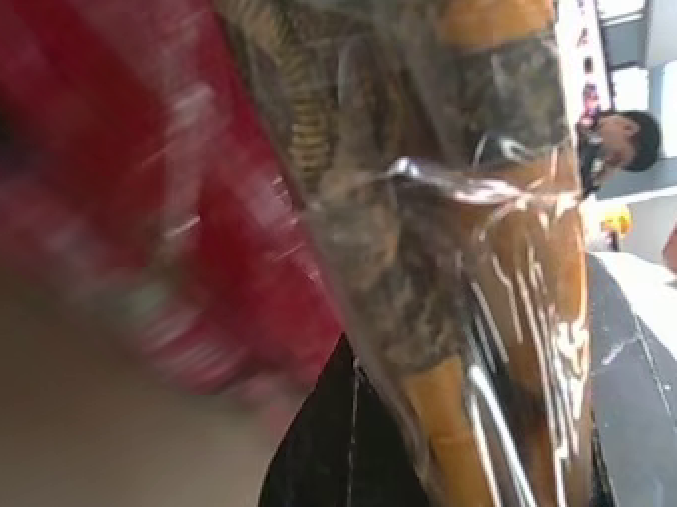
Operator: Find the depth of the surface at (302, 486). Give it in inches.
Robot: 2.6 inches, roughly.
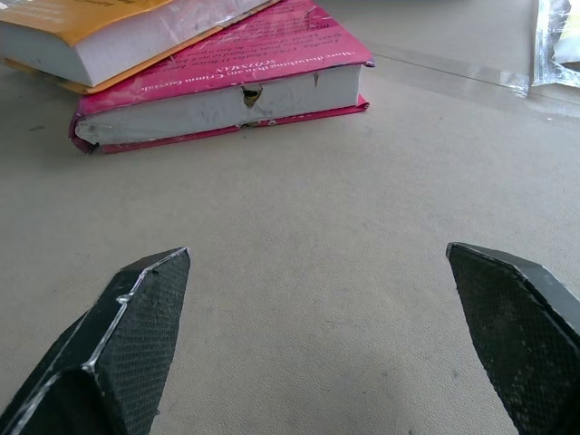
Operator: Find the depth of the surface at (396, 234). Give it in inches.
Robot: 5.6 inches, roughly.
